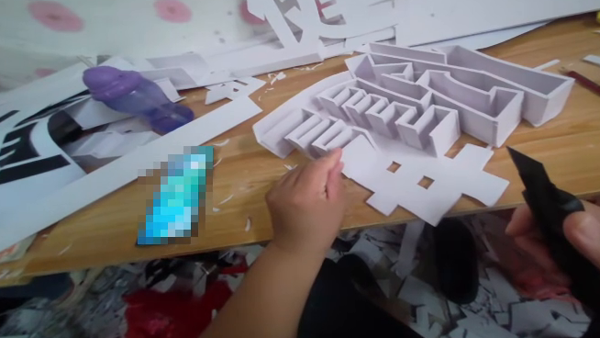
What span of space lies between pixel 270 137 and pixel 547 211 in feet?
0.956

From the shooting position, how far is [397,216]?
11.76 inches

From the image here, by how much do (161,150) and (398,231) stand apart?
0.785 metres

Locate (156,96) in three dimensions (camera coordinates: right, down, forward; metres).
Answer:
(-0.240, -0.167, 0.507)

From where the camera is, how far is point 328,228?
0.929 feet

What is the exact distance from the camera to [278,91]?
515 mm

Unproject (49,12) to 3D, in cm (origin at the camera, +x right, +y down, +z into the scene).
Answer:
(-53.9, -44.7, 61.9)

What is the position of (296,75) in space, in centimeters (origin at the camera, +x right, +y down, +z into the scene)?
(-1.0, -23.4, 51.9)

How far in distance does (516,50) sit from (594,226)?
352 mm

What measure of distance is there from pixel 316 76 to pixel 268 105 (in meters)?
0.115

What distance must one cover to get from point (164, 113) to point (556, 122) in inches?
22.57

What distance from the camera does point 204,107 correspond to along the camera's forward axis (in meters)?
0.617

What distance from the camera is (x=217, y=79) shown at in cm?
61.9

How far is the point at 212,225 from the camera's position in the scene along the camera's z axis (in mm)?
395

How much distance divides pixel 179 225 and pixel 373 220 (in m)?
0.232

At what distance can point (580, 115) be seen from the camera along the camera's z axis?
254 mm

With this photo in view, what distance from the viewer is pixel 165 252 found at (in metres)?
0.410

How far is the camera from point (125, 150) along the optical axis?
534 millimetres
